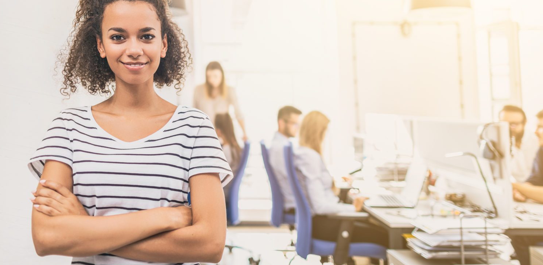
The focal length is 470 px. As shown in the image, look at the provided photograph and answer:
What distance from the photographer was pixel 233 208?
3.95m

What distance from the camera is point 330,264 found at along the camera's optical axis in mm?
4186

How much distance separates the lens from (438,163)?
352 centimetres

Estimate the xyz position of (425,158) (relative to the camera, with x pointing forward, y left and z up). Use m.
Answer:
(3.74, -1.22, -0.20)

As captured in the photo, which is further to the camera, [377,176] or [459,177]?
[377,176]

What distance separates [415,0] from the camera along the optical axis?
3.37m

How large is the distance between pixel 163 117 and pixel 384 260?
2.74 m

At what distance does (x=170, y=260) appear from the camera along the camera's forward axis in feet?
3.03

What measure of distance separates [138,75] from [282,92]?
4838 millimetres

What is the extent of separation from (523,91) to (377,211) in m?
3.55

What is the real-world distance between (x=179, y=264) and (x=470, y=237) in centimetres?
176

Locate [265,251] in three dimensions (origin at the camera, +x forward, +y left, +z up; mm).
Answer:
(4483, 61, -1142)

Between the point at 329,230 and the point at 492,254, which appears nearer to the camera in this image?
the point at 492,254

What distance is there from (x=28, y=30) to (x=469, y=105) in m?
5.13

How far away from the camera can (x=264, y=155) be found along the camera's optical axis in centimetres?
340

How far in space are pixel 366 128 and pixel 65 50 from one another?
4333 millimetres

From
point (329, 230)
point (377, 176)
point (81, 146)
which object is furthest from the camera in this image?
point (377, 176)

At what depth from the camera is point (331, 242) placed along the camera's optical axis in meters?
2.92

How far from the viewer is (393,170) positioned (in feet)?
12.7

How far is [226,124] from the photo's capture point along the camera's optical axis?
14.1ft

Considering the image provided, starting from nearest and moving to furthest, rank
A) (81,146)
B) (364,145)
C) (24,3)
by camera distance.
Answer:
(81,146), (24,3), (364,145)

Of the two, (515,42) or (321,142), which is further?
(515,42)

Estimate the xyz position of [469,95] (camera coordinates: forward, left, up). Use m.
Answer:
(5.61, -2.34, 0.44)
